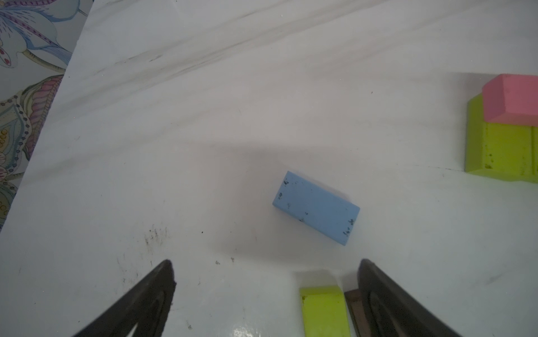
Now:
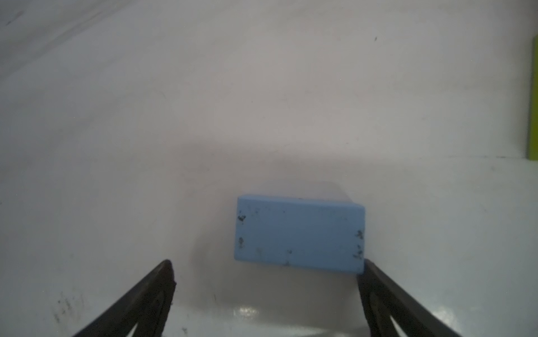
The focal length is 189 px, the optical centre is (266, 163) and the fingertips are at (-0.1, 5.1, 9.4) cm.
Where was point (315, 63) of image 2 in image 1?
[334, 102]
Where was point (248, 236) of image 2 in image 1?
[285, 194]
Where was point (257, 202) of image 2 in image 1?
[297, 177]
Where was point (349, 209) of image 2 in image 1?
[350, 204]
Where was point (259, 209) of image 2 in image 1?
[297, 182]
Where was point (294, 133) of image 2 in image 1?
[318, 141]
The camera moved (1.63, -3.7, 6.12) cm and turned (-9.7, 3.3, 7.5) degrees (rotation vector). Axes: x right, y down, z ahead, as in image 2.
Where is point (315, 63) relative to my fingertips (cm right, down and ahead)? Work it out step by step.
Same point in image 1: (334, 102)
Lens distortion: small
Corrected for the turn = (334, 102) rotated by (9.7, -3.3, -7.5) degrees = (316, 57)
Parallax in y = 57 − 63 = -6 px, too small to triangulate
Estimated depth ≈ 10.6 cm
Right of the camera ≈ 2.8 cm
Down from the camera ≈ -5.3 cm
From the fingertips = (right, down, depth) − fingertips = (2.8, -5.3, 10.6) − (-0.1, 5.1, 9.4) = (2.9, -10.4, 1.2) cm
Would the fingertips close on that exact spot? no
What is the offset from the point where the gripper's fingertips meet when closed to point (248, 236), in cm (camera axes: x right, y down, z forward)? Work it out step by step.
Same point in image 1: (285, 194)
Lens distortion: small
Corrected for the turn = (285, 194) rotated by (9.7, -3.3, -7.5) degrees = (276, 160)
Parallax in y = 160 − 236 = -76 px
Pixels from centre = 160 − 163 = -3 px
Depth = (focal length × move down − pixels from centre × move ahead) / parallax = (189 × (-3.7) − (-3) × 6.12) / (-76) = (-699.3 − (-18.36)) / (-76) = -680.94 / (-76) = 9.0 cm
Right of the camera ≈ -0.9 cm
Down from the camera ≈ 3.2 cm
From the fingertips = (right, down, depth) − fingertips = (-0.9, 3.2, 9.0) − (-0.1, 5.1, 9.4) = (-0.8, -1.9, -0.4) cm
Would the fingertips close on that exact spot? no
